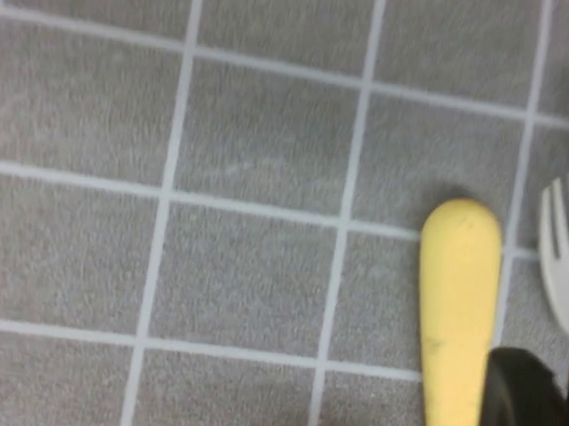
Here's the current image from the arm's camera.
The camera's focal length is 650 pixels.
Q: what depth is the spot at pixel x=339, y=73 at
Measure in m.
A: The camera is 0.187 metres from the spot at pixel x=339, y=73.
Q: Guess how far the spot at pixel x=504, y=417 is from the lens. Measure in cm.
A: The depth is 9.2 centimetres.
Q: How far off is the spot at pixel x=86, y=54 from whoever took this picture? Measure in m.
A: 0.177 metres from the camera.
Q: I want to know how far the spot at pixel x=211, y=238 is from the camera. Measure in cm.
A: I'd say 17.8 centimetres.
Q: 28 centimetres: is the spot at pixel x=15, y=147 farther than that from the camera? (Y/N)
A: N
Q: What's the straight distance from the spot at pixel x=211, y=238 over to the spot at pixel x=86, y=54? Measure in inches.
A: Roughly 2.3 inches in a straight line.
